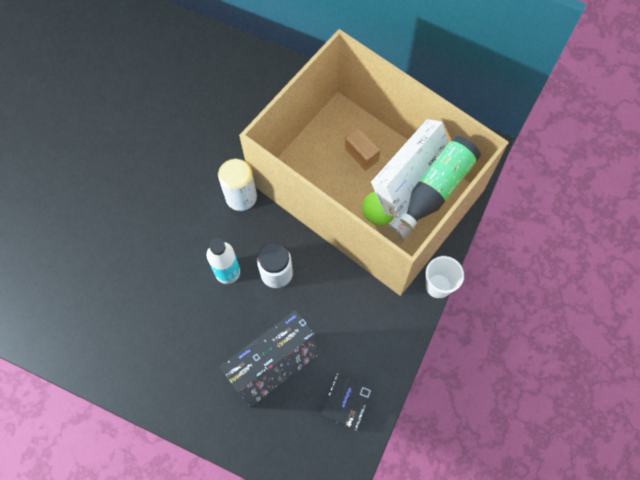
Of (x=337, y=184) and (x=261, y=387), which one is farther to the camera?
(x=337, y=184)

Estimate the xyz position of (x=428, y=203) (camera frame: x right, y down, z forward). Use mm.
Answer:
(199, -67, 1343)

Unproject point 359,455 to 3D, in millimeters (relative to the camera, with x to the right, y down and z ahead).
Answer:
(75, 407, 1378)

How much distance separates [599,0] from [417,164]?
1639 mm

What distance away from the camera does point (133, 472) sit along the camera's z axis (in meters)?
2.072

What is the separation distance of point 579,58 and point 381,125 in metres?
1.248

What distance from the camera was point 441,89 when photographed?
172.6cm

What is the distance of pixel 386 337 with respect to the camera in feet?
4.771

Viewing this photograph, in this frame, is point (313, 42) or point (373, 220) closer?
point (373, 220)

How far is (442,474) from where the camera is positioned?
2065mm

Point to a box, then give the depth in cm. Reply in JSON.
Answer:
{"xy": [409, 167], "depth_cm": 136.1}

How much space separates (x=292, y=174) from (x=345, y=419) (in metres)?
0.469

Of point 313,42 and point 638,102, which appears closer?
point 313,42

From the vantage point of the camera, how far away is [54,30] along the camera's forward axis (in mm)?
1706

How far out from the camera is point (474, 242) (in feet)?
7.547

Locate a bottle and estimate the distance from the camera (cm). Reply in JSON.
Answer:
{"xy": [441, 180], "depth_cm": 134.6}

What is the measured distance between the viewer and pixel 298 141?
160.0 cm

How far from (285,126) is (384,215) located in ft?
0.949

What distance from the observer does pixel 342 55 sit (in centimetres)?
149.9
